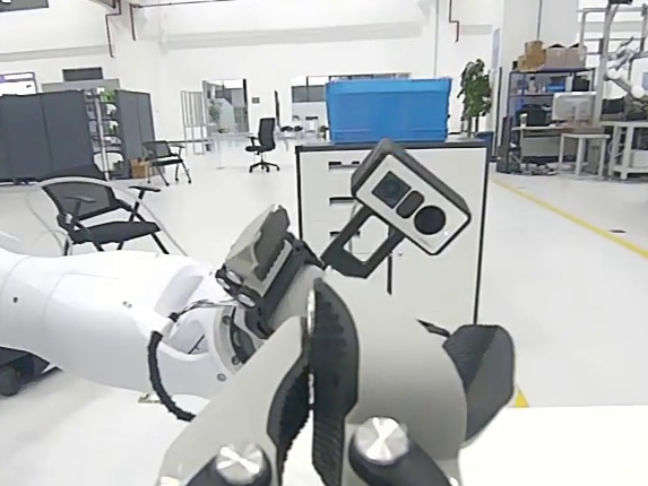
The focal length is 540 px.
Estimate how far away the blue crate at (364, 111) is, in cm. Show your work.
Real size ~ 44.8 cm
Edges: (328, 112), (448, 109)
Size in pixels = sqrt((448 - 328)**2 + (112 - 109)**2) = 120 px
Distance = focal length * real size / size in pixels = 540 * 44.8 / 120 = 201.6 cm
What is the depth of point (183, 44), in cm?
647.5
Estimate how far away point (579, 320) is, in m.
2.623
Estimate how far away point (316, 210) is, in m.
2.148
